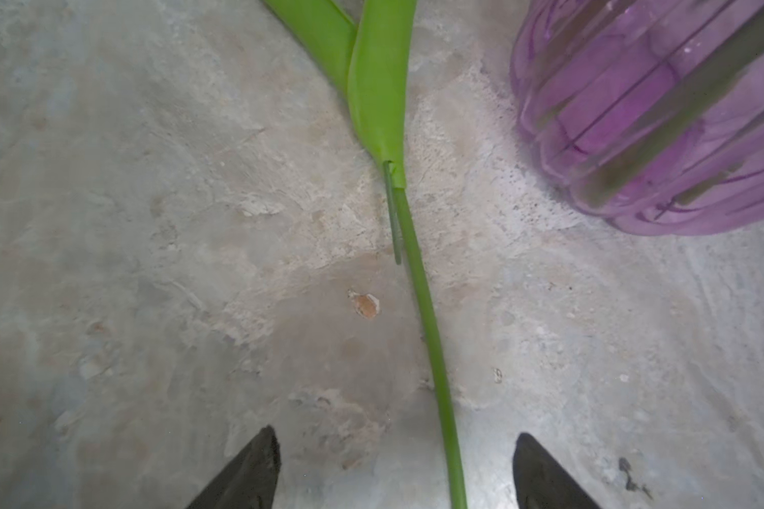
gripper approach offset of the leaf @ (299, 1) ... 9 cm
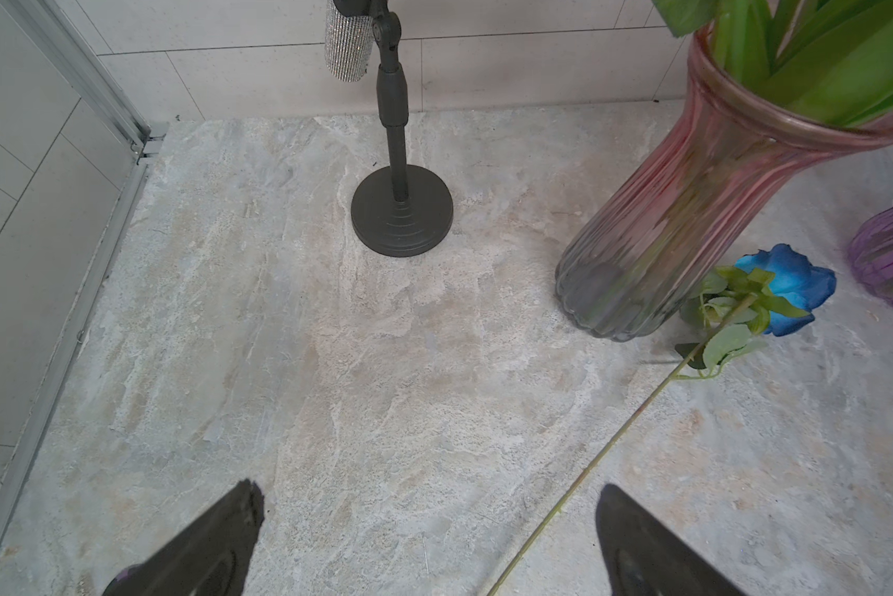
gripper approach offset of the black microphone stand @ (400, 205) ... 32 cm
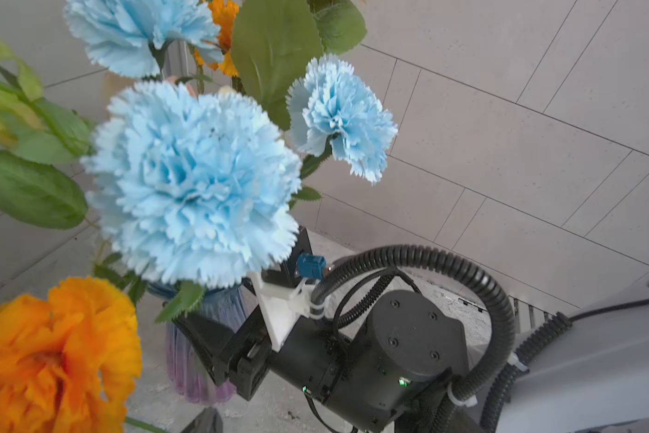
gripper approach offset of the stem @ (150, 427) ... 16 cm
